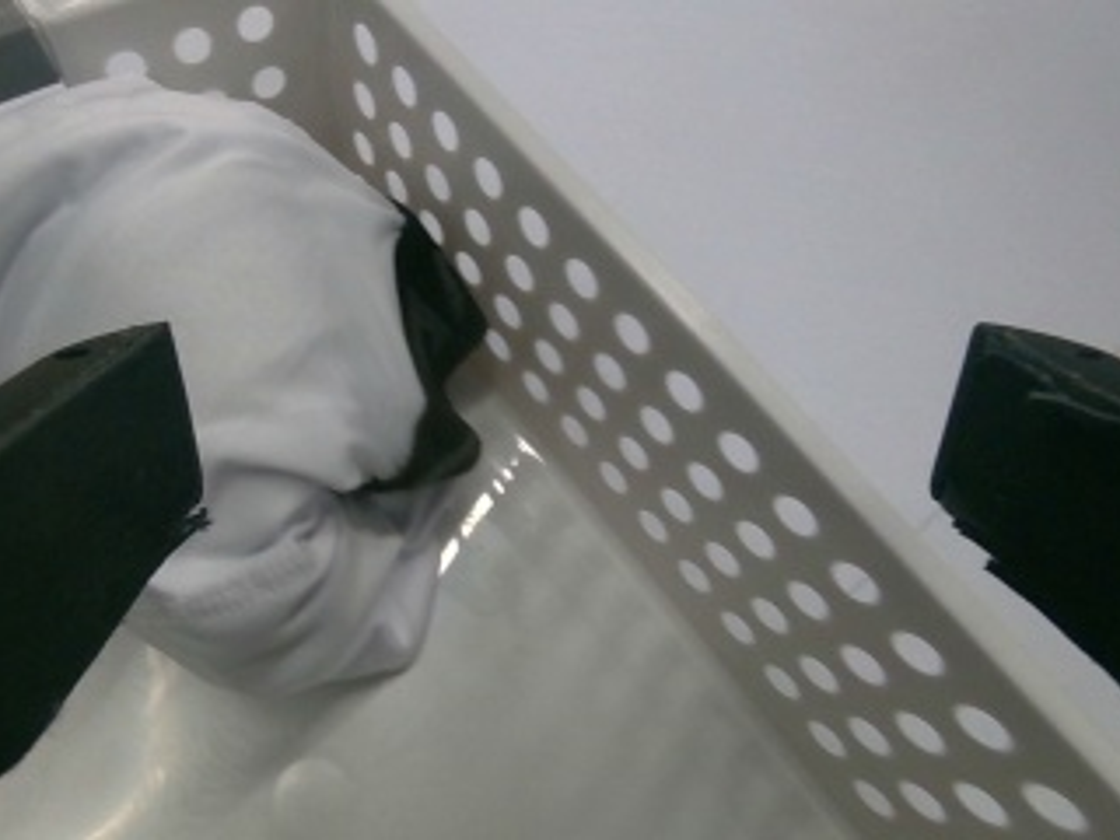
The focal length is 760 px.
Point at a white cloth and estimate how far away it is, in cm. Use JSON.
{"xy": [138, 204], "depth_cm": 13.3}
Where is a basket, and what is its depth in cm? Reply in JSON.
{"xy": [813, 701], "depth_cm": 16.4}
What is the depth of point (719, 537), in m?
0.160
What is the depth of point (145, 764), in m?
0.167
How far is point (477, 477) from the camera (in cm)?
20.4
